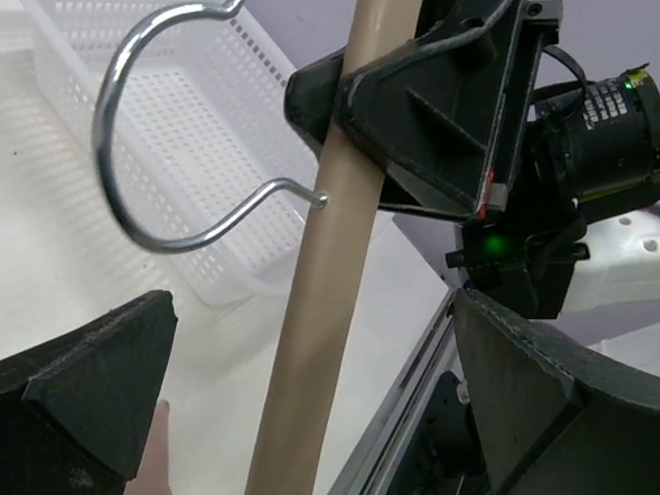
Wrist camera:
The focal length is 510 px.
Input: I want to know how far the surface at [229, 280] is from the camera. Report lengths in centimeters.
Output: 40.7 centimeters
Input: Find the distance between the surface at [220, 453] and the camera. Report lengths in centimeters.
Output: 40.3 centimeters
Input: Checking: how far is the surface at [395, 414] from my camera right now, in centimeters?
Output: 54.6 centimeters
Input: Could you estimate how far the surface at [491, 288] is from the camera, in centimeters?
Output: 29.9 centimeters
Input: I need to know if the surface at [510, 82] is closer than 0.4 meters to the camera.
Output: yep
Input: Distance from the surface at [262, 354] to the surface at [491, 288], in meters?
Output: 0.250 meters
